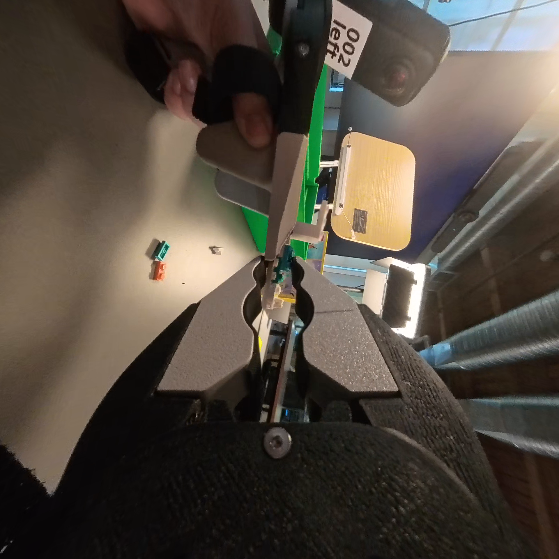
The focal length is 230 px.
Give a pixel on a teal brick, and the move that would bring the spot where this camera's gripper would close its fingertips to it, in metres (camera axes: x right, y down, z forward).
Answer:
(160,249), offset (-0.097, -0.011, 0.039)

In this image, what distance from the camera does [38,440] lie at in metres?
0.125

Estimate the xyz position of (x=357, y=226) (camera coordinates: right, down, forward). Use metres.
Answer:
(0.216, -0.148, 0.651)

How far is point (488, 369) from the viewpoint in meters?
3.156

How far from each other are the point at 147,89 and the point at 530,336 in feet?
9.712

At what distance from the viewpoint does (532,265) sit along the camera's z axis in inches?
102.81

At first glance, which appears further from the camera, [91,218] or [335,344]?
[91,218]

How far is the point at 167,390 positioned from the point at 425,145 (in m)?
1.854

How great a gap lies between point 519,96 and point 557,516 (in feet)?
10.928

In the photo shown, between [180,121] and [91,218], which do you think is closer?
[91,218]

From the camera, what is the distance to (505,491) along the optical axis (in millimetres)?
2793

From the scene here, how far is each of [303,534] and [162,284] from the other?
206 millimetres

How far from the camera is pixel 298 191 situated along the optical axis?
0.126m

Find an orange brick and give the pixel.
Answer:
[158, 270]

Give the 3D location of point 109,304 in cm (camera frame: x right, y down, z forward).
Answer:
(-11.4, 1.7, 15.7)

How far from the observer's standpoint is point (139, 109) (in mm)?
160

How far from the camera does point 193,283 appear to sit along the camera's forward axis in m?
0.262

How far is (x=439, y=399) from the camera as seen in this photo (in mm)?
62

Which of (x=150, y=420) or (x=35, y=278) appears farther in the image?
(x=35, y=278)

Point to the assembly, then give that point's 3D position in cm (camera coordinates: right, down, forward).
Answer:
(279, 272), at (0.0, -0.4, 14.0)
